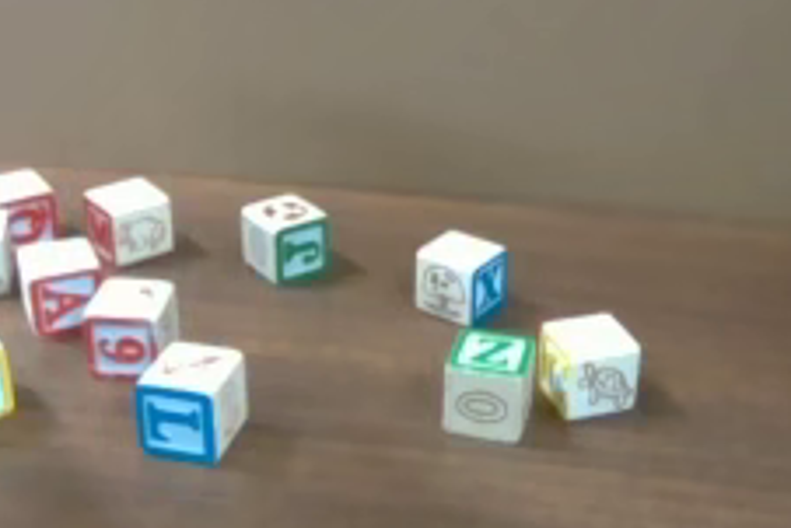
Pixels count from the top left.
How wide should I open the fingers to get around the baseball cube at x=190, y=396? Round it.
Measured across, the baseball cube at x=190, y=396 comes to 4 centimeters.
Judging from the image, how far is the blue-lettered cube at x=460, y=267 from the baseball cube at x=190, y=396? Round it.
The blue-lettered cube at x=460, y=267 and the baseball cube at x=190, y=396 are 14 centimeters apart.
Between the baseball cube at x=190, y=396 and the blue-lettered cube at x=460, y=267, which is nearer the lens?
From the camera's viewpoint, the closer of the blue-lettered cube at x=460, y=267 and the baseball cube at x=190, y=396 is the baseball cube.
